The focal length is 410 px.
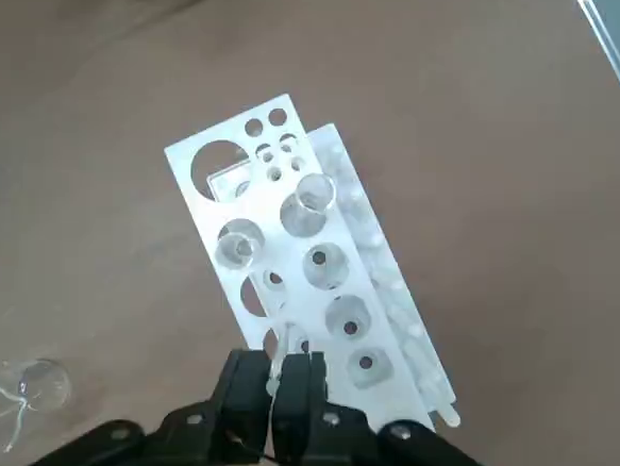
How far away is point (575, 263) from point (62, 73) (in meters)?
0.406

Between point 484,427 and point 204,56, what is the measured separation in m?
0.344

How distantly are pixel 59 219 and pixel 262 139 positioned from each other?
0.194 meters

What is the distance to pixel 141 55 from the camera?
0.306 m

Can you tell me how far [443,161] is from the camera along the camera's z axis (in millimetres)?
304

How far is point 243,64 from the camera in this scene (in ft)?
1.002

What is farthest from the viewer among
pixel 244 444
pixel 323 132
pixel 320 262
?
pixel 323 132

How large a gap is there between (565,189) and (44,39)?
403mm

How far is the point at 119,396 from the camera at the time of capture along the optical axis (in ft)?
0.985

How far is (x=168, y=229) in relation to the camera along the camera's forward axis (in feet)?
0.994

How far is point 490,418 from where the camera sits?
300 millimetres

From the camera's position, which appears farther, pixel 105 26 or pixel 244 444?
pixel 105 26

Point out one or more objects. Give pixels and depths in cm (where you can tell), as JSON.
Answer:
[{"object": "white test-tube rack", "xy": [312, 264], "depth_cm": 20.6}, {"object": "glass rod", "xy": [278, 358]}]

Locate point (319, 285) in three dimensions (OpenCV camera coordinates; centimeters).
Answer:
(0.5, 2.6, 20.5)

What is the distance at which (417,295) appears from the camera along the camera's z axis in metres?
0.302

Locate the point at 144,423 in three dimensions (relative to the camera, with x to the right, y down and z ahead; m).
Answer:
(-0.124, 0.143, 0.300)

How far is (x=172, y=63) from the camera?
1.003ft

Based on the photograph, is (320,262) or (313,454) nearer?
(313,454)
